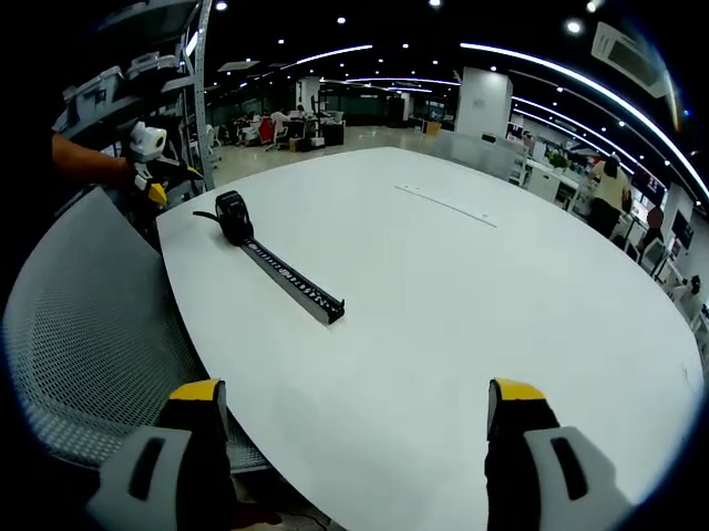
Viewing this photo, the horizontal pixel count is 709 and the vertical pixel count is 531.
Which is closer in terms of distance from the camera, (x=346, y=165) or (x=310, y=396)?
(x=310, y=396)

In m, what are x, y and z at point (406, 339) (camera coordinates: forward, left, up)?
(0.246, -0.052, -0.072)

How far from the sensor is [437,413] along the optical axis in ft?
0.59

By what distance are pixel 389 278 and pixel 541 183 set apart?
295.5 cm

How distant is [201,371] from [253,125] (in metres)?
6.04

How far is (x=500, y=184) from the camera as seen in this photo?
81.4 centimetres

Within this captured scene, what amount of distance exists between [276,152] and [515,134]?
5.55 m

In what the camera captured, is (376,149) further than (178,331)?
Yes

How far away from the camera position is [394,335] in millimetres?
249

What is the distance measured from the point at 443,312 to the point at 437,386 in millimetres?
102

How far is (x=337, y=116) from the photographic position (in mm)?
4534

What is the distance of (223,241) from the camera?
15.15 inches

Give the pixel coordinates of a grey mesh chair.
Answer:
(78,366)

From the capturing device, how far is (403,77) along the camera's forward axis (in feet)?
15.20

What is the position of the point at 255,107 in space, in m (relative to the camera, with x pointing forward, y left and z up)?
(4.701, 2.776, 4.472)

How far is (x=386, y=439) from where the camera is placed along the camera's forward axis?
162 millimetres

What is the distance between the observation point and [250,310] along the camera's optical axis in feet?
0.87

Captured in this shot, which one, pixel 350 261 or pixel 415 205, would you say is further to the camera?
pixel 415 205
